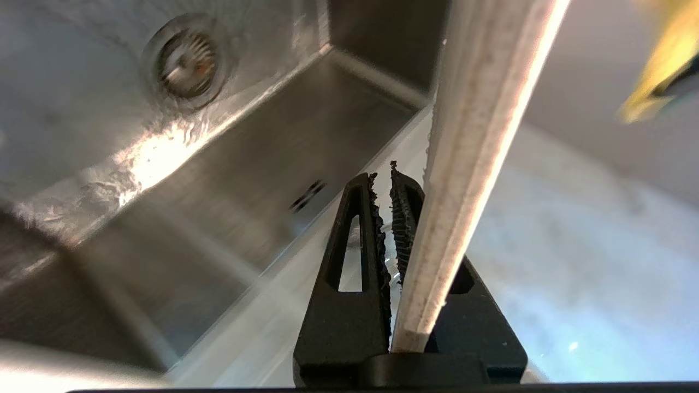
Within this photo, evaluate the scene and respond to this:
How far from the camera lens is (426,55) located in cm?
50.5

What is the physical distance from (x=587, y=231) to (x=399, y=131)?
36.3 centimetres

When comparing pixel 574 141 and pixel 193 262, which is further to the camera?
pixel 574 141

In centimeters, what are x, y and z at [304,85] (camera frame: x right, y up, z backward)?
(-7.2, 17.8, -55.7)

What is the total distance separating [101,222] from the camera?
1.408 ft

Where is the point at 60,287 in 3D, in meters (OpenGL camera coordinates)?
(-0.322, -0.100, -0.386)

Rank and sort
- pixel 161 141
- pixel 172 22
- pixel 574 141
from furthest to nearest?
1. pixel 574 141
2. pixel 161 141
3. pixel 172 22

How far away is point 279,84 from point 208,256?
0.284 metres

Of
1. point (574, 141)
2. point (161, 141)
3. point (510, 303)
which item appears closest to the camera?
point (161, 141)

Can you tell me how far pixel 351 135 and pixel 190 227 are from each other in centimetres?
25.3

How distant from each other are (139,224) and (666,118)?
0.774m

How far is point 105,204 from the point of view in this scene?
420 mm

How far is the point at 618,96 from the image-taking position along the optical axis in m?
0.547

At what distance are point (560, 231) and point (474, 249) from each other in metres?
0.161

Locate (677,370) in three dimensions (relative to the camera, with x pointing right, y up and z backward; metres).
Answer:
(0.443, -0.233, -0.470)

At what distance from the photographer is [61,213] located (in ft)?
1.242

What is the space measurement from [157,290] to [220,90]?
0.264 metres

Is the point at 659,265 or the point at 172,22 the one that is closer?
the point at 172,22

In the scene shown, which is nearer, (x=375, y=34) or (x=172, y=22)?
(x=172, y=22)

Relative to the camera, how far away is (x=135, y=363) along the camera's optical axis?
0.351 m

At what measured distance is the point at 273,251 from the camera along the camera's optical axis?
1.421 feet

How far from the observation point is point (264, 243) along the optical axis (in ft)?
1.434

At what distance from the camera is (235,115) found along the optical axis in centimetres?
51.3
